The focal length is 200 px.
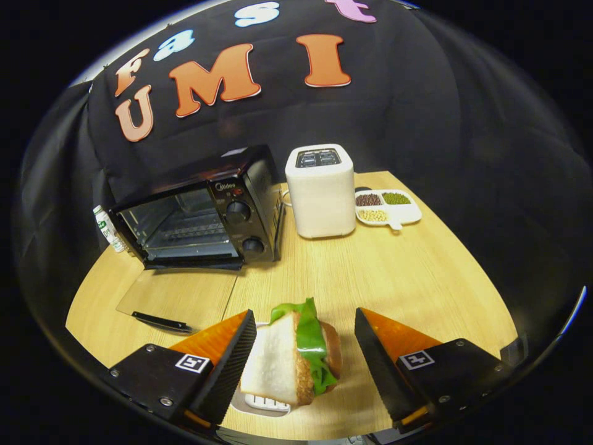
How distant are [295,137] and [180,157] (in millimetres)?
462

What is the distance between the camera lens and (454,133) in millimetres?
518

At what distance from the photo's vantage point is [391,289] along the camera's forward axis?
0.263 m

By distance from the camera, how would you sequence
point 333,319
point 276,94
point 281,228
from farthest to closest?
point 276,94, point 281,228, point 333,319

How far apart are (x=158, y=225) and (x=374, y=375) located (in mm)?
536

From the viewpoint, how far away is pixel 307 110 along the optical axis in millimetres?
565

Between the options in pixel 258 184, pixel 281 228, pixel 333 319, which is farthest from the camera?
pixel 281 228

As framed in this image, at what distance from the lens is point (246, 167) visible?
27.6 cm

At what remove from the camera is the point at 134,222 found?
0.345 metres

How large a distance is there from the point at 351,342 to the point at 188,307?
0.281m

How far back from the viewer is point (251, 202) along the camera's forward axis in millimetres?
276

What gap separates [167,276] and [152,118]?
72.8cm

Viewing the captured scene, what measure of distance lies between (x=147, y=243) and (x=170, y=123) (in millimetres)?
563

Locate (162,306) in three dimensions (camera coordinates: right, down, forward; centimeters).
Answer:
(-26.6, 18.3, 29.9)

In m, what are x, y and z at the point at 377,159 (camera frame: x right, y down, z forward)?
(0.284, -0.259, 0.650)

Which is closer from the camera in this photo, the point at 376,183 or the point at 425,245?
the point at 425,245

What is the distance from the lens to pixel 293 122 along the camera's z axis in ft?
1.943

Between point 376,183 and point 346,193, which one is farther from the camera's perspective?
point 376,183

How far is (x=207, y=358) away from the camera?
0.235 ft

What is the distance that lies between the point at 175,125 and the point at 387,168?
831mm

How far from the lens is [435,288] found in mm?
240

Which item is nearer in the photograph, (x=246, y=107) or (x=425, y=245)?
(x=425, y=245)

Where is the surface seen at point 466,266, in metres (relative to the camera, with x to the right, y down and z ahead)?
(0.298, 0.084, 0.253)
